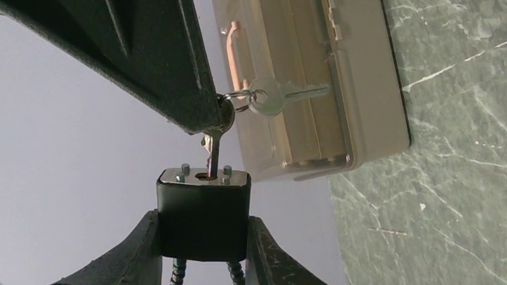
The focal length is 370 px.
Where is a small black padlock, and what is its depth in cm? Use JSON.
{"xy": [203, 204], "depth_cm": 13.0}
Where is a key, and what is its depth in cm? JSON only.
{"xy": [275, 93], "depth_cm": 13.6}
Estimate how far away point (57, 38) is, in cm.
11.3
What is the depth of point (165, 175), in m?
0.14
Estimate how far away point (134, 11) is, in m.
0.11
